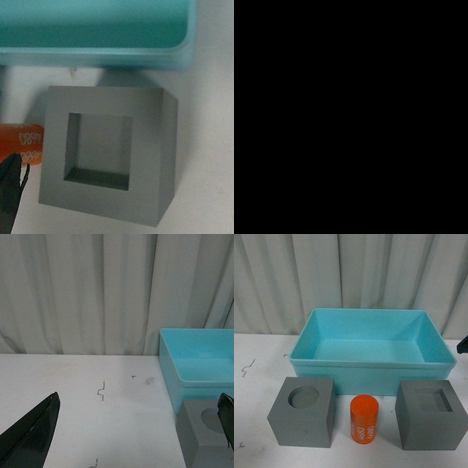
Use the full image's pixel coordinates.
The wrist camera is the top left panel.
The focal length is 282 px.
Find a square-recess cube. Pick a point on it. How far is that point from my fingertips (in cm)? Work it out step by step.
Where the fingertips would meet: at (123, 155), depth ~ 10.0 cm
Square-recess cube: at (108, 195), depth ~ 18.8 cm
Ahead = object depth - fingertip depth = 18.8 - 10.0 = 8.8 cm
Right of the fingertips ~ -0.3 cm
Down from the fingertips ~ 4.7 cm
Straight-line distance = sqrt(ahead**2 + right**2 + down**2) = sqrt(8.8**2 + (-0.3)**2 + 4.7**2) = 10.0 cm
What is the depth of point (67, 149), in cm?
20.7
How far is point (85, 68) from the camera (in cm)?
30.1
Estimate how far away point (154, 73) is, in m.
0.273
